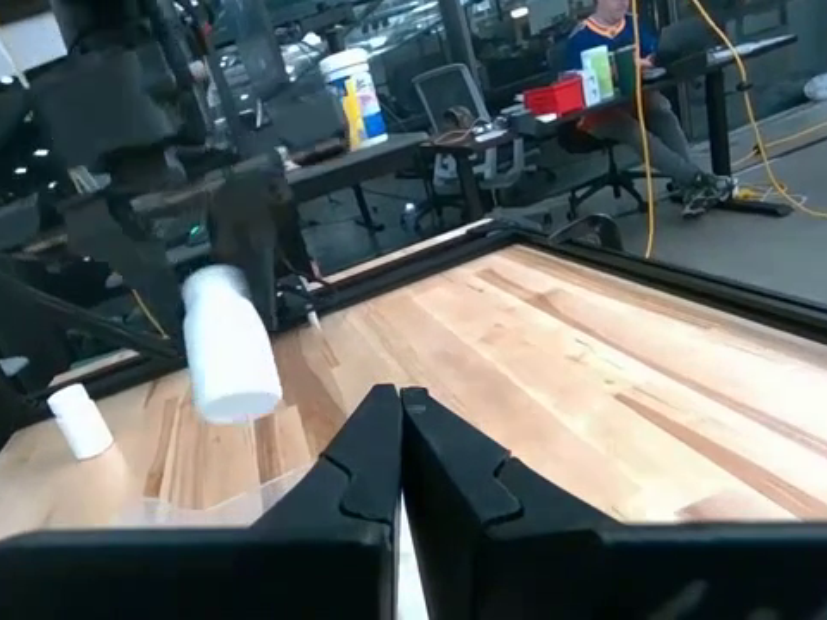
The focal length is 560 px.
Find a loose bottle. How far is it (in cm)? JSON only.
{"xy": [80, 419], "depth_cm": 58.6}
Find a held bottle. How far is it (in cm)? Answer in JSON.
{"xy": [226, 352], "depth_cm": 24.0}
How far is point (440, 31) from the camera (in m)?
3.51
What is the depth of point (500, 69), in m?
3.51
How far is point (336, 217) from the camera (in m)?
3.86
